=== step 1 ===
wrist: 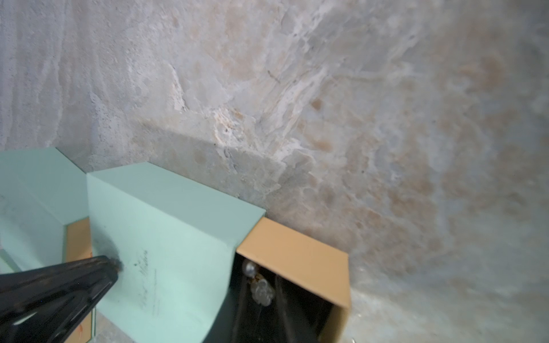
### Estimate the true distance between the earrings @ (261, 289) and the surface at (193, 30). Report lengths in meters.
approx 0.127 m

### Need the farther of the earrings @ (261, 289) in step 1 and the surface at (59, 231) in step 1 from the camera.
The surface at (59, 231) in step 1 is further away.

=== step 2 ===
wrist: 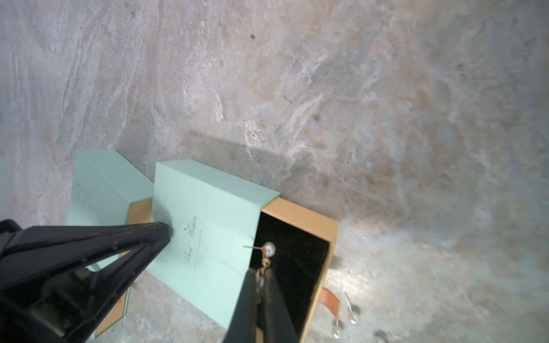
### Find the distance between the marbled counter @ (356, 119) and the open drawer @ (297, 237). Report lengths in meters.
Somewhere around 0.078 m.

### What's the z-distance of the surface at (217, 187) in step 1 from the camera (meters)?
Somewhere near 0.117 m.

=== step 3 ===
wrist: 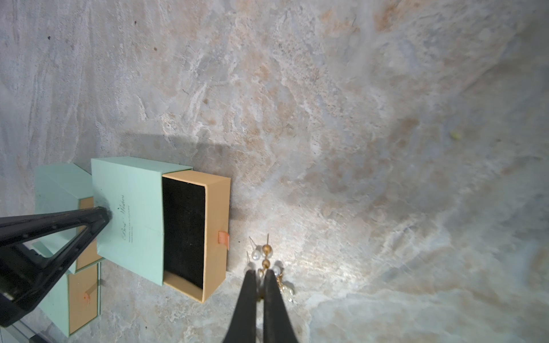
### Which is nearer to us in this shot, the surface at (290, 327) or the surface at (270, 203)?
It's the surface at (290, 327).

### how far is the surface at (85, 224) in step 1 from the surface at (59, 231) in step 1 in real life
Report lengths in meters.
Somewhere around 0.013 m.

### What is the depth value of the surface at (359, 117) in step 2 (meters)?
0.120 m from the camera.

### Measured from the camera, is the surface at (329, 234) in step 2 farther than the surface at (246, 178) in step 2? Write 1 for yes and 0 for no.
0

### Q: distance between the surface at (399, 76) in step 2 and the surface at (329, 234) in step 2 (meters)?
It comes to 0.093 m.

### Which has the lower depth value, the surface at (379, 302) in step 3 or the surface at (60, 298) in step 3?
Closer: the surface at (379, 302) in step 3

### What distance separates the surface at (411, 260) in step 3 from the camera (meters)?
About 0.121 m from the camera.

